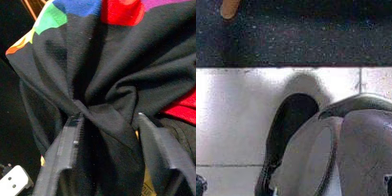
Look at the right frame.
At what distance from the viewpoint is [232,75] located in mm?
610

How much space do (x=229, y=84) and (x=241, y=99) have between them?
2.9 centimetres

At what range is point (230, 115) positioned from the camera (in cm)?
61.6

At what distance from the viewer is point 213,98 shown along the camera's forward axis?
613 mm

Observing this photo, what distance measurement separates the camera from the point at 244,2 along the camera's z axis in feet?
1.98

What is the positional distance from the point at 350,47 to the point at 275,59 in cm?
11.6

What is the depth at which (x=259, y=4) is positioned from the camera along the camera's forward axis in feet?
1.98

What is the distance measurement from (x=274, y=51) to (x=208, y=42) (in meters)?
0.10

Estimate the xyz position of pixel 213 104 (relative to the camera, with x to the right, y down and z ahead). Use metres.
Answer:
(-0.127, 0.011, 0.613)

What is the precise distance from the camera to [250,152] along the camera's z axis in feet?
2.05

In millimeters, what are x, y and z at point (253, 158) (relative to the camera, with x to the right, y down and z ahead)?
(-67, 98, 625)

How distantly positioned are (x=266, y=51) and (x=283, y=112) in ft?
0.32

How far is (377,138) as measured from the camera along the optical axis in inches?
7.96

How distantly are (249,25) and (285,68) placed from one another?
0.280ft

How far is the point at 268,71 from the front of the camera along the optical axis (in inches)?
24.15

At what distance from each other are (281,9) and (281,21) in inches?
0.67

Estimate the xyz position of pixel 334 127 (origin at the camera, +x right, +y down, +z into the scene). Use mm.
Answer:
(29, 22, 283)

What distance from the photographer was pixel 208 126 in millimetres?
616
